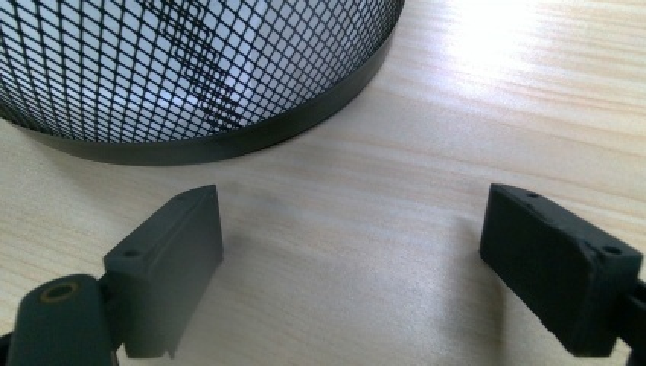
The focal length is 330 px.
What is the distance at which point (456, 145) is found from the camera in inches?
4.87

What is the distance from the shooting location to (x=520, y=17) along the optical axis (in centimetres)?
16.1

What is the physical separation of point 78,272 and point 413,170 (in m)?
0.113

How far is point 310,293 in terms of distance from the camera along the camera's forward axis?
9.8 cm

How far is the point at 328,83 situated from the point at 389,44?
1.34 inches

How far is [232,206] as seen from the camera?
11.1 cm

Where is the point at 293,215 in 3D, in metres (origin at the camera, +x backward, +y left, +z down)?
(-0.110, 0.010, 0.011)

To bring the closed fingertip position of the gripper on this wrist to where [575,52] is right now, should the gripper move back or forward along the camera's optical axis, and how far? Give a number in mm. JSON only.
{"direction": "forward", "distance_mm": 37}

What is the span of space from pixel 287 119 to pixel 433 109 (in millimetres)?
60

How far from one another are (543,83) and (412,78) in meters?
0.056

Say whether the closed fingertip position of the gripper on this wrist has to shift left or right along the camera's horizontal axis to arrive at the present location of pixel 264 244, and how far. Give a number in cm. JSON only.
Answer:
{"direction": "left", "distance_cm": 2.7}

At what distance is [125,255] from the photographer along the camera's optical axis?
0.189ft

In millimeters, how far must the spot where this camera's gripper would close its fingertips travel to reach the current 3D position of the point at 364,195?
6

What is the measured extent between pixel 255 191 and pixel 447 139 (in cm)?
7.4

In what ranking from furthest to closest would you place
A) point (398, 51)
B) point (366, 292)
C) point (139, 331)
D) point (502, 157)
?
point (398, 51) → point (502, 157) → point (366, 292) → point (139, 331)

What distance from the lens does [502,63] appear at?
145 millimetres

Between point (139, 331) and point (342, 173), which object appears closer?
point (139, 331)

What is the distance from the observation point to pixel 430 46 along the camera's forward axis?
0.150 m

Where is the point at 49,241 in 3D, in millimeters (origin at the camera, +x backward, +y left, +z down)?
(-105, 87, 19)

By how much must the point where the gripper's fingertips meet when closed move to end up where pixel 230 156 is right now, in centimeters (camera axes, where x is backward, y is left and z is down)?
(-0.6, 4.2, -1.6)

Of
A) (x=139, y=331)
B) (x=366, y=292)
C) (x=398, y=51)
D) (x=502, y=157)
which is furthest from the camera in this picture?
(x=398, y=51)

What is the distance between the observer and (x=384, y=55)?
13.8 centimetres

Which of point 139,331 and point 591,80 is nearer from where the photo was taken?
point 139,331

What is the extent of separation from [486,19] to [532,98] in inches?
2.02

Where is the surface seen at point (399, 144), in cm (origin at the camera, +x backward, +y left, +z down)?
(-12.4, -2.9, -1.4)

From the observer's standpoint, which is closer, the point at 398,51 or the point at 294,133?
the point at 294,133

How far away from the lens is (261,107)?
125 millimetres
